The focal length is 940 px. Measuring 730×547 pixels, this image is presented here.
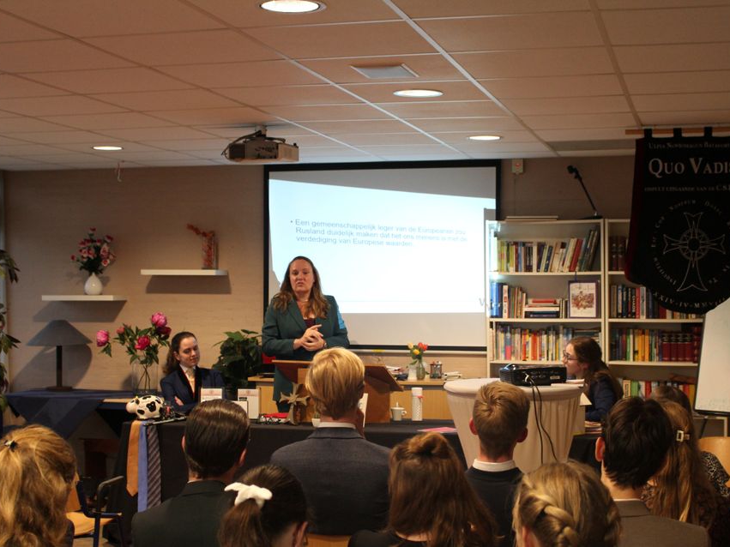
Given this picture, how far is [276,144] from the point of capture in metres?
6.02

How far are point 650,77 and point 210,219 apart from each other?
5028mm

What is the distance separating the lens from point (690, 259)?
577cm

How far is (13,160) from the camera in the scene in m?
8.23

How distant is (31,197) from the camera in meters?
9.20

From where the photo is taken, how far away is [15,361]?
9.28 meters

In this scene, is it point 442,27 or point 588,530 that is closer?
point 588,530

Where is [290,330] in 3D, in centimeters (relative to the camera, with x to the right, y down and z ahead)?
(-47, 36, 592)

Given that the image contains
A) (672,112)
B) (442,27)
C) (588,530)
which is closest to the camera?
(588,530)

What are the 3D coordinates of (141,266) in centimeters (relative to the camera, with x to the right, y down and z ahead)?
(-213, -7, 893)

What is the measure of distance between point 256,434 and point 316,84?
1.81 metres

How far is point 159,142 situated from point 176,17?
355 cm

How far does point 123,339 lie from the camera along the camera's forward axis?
329 inches

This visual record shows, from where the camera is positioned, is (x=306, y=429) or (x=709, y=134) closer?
(x=306, y=429)

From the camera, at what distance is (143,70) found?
4538 millimetres

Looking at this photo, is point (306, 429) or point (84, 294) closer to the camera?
point (306, 429)

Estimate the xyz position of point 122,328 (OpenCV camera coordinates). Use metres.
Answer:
(-2.32, 0.53, 8.98)

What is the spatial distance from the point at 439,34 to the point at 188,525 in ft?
7.39

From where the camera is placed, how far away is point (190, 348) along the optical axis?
258 inches

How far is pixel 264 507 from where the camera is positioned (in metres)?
2.07

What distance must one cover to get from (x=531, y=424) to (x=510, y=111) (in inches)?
96.1

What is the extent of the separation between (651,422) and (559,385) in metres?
1.26

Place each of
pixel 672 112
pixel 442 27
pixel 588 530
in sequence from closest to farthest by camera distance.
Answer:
pixel 588 530 < pixel 442 27 < pixel 672 112
